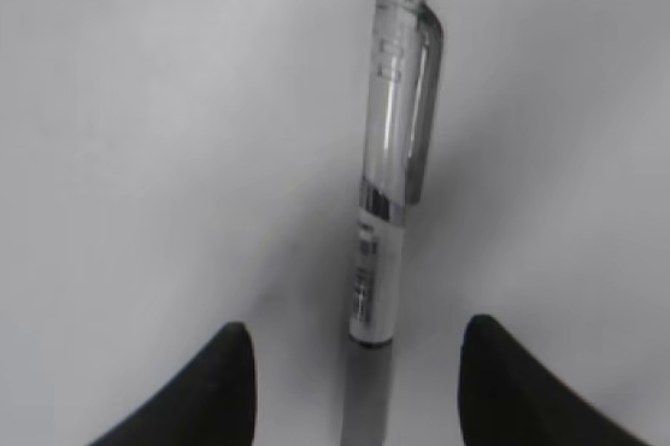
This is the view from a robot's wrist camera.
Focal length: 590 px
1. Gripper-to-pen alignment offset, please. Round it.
right 1 cm; up 6 cm
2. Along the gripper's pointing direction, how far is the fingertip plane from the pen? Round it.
3 cm
